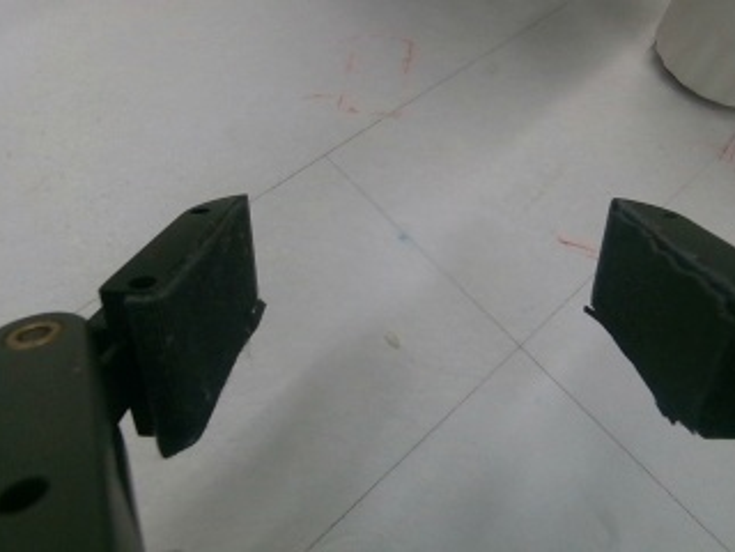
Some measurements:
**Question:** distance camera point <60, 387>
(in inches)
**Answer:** 2.5 in

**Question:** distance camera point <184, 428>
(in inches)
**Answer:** 3.1 in

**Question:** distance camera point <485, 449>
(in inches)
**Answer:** 5.2 in

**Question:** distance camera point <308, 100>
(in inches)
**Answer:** 7.4 in

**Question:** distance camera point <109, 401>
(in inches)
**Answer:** 2.8 in

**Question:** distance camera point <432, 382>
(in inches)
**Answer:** 5.5 in

